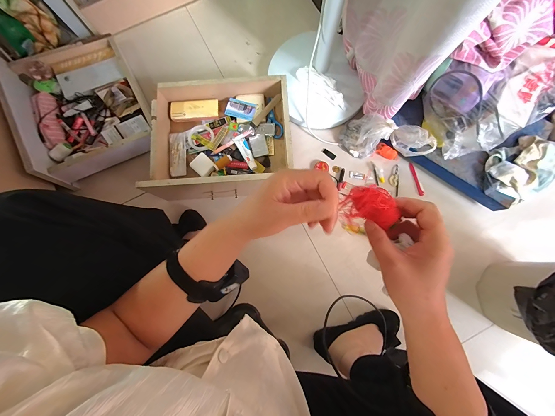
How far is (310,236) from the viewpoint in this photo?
0.685 m

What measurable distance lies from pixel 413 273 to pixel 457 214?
646mm

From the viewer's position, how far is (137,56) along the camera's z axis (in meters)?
0.826

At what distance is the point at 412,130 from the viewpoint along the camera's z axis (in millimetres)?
622

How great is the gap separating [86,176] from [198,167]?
0.346 metres

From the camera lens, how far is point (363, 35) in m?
0.579

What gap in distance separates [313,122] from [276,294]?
533 mm

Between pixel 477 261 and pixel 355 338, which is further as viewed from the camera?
pixel 477 261

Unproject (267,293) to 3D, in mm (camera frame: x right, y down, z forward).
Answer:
(-29, 250, 676)

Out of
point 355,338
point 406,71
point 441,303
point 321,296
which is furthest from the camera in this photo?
point 321,296

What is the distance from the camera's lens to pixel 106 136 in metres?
0.683

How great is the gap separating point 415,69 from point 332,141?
0.293 meters

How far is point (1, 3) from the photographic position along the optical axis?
2.038 feet

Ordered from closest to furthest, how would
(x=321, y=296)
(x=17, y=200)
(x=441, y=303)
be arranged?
(x=441, y=303)
(x=17, y=200)
(x=321, y=296)

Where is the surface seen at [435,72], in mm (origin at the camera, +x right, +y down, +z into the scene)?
(385, -330, 568)

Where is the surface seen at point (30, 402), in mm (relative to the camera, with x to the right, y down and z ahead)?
(-169, 133, 159)

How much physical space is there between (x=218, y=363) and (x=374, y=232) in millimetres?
264

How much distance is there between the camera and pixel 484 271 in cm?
67.4

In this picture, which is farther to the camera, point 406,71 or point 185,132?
point 185,132

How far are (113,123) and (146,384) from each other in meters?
0.732

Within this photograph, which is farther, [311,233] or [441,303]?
[311,233]

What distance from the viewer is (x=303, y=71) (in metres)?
0.720

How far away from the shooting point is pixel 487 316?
653 mm
